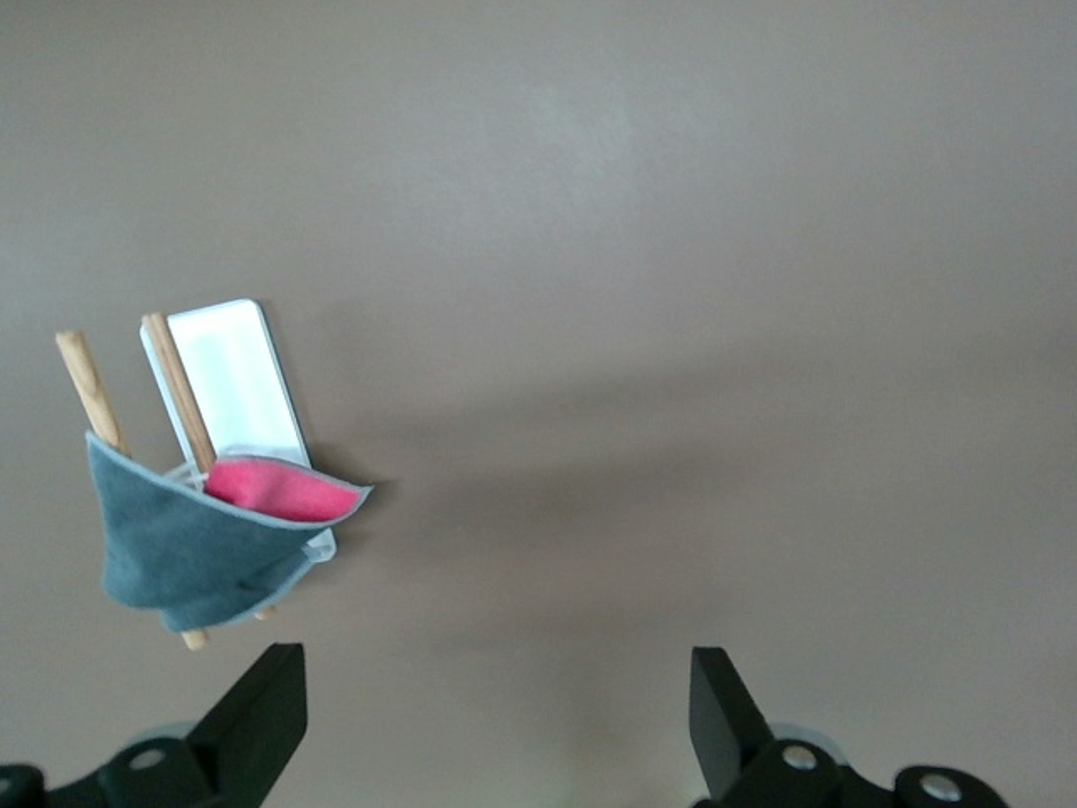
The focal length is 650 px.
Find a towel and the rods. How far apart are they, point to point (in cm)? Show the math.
Towel: pixel (177, 549), depth ~ 45.1 cm
Rods: pixel (81, 384), depth ~ 43.1 cm
Difference in the image plane ~ 12.6 cm
Depth difference = 45.1 - 43.1 = 2.0 cm
Distance = sqrt(difference in the image plane**2 + depth difference**2) = sqrt(12.6**2 + 2.0**2) = 12.8 cm
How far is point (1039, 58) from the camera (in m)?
0.466
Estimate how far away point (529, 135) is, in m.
0.497
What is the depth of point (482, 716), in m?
0.632
